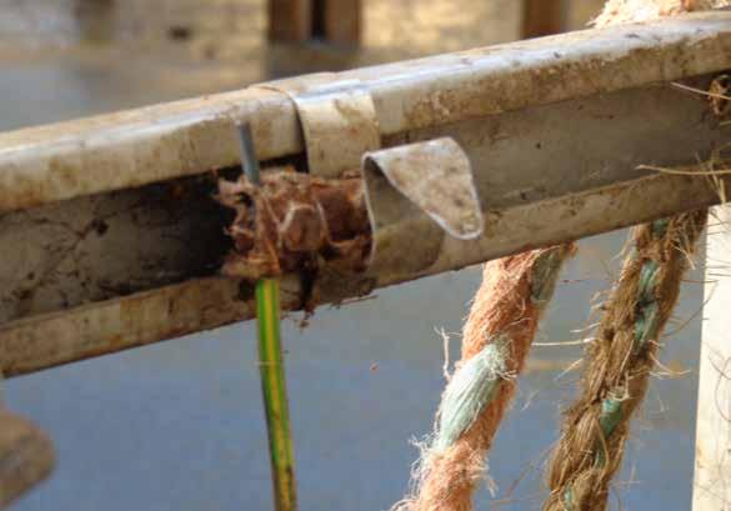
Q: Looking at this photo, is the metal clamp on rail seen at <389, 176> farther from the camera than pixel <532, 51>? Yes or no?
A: No
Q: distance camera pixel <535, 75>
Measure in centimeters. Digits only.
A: 66.5
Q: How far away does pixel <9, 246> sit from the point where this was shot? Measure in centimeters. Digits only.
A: 59.3
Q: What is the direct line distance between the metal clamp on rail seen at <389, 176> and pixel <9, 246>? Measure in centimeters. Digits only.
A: 10.1
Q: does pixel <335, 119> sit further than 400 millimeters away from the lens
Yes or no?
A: Yes
